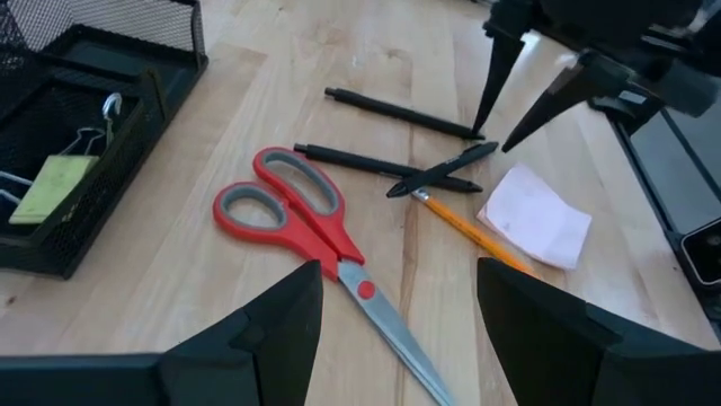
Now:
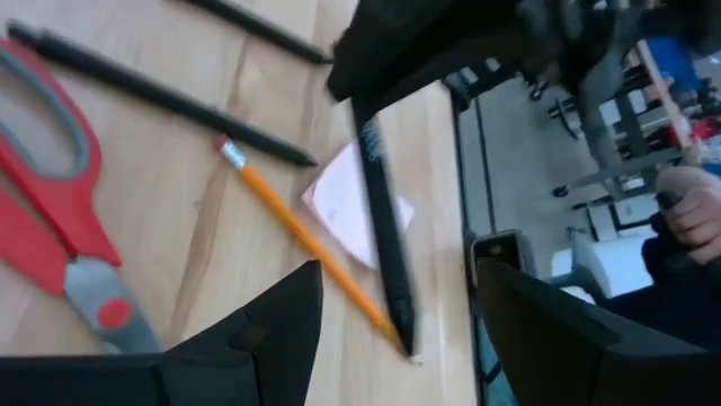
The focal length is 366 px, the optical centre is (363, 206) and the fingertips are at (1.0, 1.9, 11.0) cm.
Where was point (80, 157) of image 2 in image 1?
[333, 204]
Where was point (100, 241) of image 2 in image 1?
[352, 248]
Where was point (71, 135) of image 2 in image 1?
[326, 194]
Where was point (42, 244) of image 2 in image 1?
[323, 251]
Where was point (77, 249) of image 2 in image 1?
[341, 253]
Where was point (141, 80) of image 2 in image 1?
[357, 159]
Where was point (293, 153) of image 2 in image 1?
[462, 185]
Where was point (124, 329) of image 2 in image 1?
[373, 300]
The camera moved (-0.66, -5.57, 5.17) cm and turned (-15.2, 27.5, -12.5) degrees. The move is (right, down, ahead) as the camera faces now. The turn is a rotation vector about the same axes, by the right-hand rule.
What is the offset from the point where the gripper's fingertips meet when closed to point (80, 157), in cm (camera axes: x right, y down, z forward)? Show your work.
In image 1: (333, 204)
Lens distortion: small
With the camera's turn undone = (333, 204) rotated by (15.2, -27.5, 12.5) degrees = (141, 63)
Shift in y = 63 - 157 = -94 px
Pixels from centre = 63 - 206 = -143 px
Depth = (focal length * move down - pixels from centre * move ahead) / shift = (366 * (-5.57) - (-143) * 5.17) / (-94) = (-2038.62 - (-739.31)) / (-94) = -1299.31 / (-94) = 13.8 cm
Right of the camera = (x - centre x) * depth / focal length = (80 - 363) * 13.8 / 366 = -10.7 cm
Down from the camera = (y - centre y) * depth / focal length = (157 - 206) * 13.8 / 366 = -1.8 cm
From the fingertips = (right, down, depth) - fingertips = (-10.7, -1.8, 13.8) - (1.0, 1.9, 11.0) = (-11.7, -3.7, 2.8) cm
Between the fingers? no
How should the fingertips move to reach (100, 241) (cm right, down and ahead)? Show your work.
In image 1: (352, 248)
Lens distortion: small
With the camera's turn undone = (352, 248) rotated by (15.2, -27.5, 12.5) degrees = (159, 122)
Shift in y = 122 - 241 = -119 px
Pixels from centre = 122 - 206 = -84 px
Depth = (focal length * move down - pixels from centre * move ahead) / shift = (366 * (-5.57) - (-84) * 5.17) / (-119) = (-2038.62 - (-434.28)) / (-119) = -1604.34 / (-119) = 13.5 cm
Right of the camera = (x - centre x) * depth / focal length = (100 - 363) * 13.5 / 366 = -9.7 cm
Down from the camera = (y - centre y) * depth / focal length = (241 - 206) * 13.5 / 366 = 1.3 cm
From the fingertips = (right, down, depth) - fingertips = (-9.7, 1.3, 13.5) - (1.0, 1.9, 11.0) = (-10.7, -0.6, 2.5) cm
Between the fingers? no
